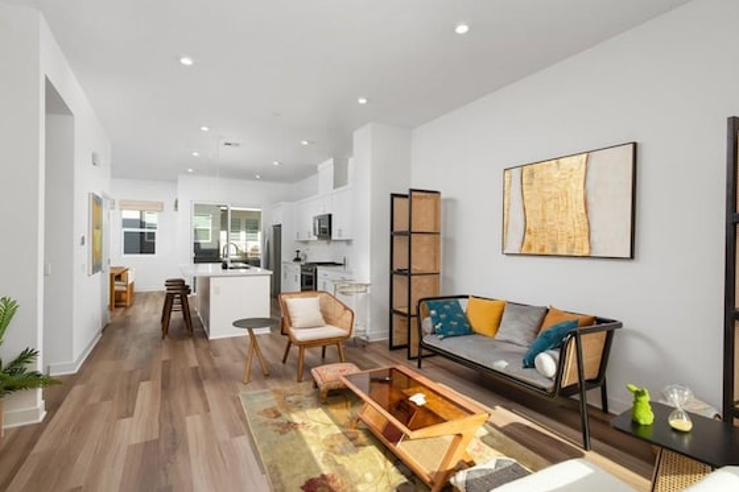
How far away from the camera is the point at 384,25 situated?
2769 mm

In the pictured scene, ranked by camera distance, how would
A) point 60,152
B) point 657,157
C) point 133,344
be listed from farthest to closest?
1. point 133,344
2. point 60,152
3. point 657,157

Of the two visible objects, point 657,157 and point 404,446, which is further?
point 657,157

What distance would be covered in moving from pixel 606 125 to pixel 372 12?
6.71ft

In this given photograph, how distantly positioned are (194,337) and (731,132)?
5596 mm

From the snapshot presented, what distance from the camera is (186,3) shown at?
2.48 metres

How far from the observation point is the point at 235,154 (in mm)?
6594

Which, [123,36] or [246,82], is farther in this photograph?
[246,82]

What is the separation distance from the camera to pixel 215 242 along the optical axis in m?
8.70

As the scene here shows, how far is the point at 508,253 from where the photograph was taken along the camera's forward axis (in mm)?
3821

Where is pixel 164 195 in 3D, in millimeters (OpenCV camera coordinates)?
(-5394, -1312, 9454)

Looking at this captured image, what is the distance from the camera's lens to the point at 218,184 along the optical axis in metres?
8.71

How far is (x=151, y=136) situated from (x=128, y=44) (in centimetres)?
286

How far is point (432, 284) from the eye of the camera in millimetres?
4630

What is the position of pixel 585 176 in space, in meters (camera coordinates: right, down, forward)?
(1.79, -0.58, 3.11)

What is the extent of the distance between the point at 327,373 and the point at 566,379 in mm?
1796

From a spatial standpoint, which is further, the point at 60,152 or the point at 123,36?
the point at 60,152

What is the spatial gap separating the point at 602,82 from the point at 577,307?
1872mm

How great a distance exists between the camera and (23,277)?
2501mm

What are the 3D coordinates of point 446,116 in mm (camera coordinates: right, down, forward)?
(964, -1623, 4656)

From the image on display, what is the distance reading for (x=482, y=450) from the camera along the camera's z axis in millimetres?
2367

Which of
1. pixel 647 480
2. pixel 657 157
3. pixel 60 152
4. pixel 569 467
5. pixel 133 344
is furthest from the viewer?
pixel 133 344

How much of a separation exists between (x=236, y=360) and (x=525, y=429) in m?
2.94
